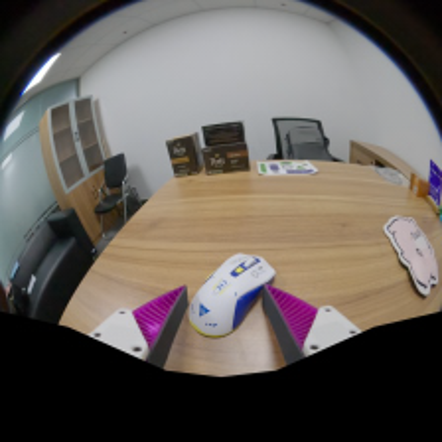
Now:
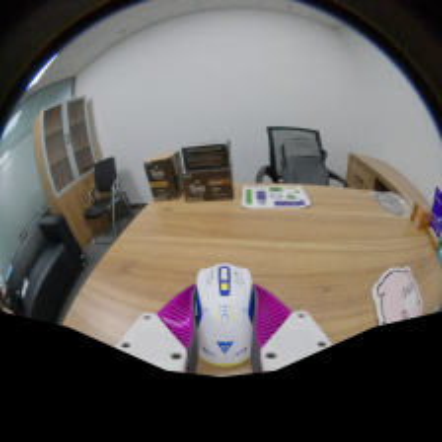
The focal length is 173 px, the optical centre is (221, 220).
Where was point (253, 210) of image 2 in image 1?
[268, 176]
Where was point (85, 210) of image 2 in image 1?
[95, 205]
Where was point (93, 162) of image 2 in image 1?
[102, 160]
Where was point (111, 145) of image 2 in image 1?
[119, 143]
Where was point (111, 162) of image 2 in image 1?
[121, 158]
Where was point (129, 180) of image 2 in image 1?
[139, 176]
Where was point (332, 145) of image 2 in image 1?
[334, 134]
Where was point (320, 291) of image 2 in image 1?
[338, 225]
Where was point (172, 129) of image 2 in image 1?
[181, 124]
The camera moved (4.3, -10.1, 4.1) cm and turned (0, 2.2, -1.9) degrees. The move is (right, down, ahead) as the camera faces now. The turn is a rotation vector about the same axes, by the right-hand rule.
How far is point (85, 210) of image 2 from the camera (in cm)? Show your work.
Match in image 1: (95, 205)
Lens distortion: too large to triangulate
Depth ≈ 160.2 cm
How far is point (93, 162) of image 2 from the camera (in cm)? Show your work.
Match in image 1: (102, 160)
Lens distortion: too large to triangulate
Depth ≈ 170.5 cm
